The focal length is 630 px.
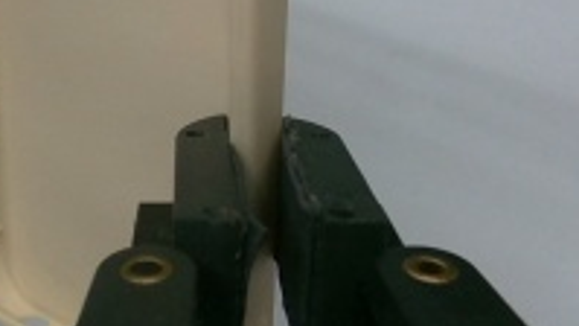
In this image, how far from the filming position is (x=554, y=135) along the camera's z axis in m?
0.233

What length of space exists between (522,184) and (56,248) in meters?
0.154

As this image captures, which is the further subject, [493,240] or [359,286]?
[493,240]

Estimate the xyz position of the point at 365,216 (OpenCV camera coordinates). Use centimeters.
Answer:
(0.9, 0.6, 7.7)

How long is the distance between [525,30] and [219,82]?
204 mm

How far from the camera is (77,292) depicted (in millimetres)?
132

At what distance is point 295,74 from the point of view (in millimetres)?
257

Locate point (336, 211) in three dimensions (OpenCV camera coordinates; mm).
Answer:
(5, 6, 76)

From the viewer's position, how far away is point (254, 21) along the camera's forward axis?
0.079 m

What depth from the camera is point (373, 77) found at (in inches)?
10.00

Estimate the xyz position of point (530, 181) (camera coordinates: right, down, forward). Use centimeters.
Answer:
(7.8, 0.6, 22.1)

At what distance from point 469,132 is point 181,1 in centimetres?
16.5

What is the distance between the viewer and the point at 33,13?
0.356 feet

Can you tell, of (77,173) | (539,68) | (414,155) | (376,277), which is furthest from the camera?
(539,68)

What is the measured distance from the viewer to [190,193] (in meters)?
0.077

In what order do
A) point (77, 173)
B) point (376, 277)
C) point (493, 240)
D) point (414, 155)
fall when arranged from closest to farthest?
point (376, 277) < point (77, 173) < point (493, 240) < point (414, 155)

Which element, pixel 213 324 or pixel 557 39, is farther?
pixel 557 39

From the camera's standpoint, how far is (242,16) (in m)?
0.079

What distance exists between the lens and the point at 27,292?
14.3 centimetres

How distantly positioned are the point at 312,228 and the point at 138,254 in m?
0.021

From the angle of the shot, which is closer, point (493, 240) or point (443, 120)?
point (493, 240)

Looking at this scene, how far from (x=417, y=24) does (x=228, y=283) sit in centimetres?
21.7
